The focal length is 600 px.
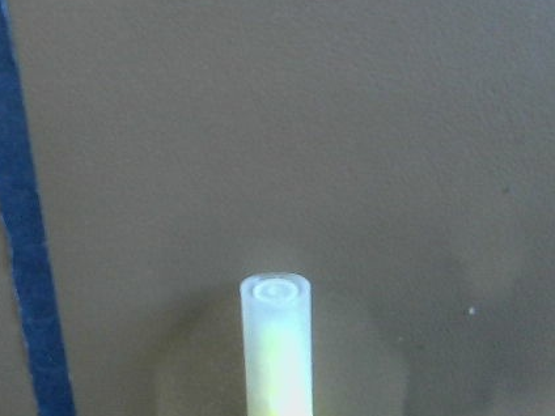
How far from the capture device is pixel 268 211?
0.453ft

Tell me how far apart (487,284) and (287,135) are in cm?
5.9

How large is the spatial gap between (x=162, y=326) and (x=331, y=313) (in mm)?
41

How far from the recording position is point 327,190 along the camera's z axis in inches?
5.39

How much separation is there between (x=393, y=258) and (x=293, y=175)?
30mm

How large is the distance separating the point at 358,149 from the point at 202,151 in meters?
0.03

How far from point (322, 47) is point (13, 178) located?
7.5 centimetres

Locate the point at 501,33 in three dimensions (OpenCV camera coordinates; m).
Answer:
(0.046, -0.036, 0.127)

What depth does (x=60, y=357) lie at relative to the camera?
5.88 inches

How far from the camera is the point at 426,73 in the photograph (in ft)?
0.42

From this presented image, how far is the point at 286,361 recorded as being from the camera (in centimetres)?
14.0

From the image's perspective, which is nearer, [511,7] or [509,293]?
[511,7]

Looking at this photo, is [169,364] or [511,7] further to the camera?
[169,364]

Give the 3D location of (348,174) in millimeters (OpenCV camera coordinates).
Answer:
(16, -7, 136)

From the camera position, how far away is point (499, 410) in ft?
0.52

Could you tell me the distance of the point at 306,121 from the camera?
0.13 meters

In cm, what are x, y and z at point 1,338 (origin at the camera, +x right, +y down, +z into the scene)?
(-6.8, 3.2, 14.7)

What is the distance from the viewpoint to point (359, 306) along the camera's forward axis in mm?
147

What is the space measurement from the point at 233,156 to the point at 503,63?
60mm

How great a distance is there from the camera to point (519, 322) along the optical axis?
0.492 ft
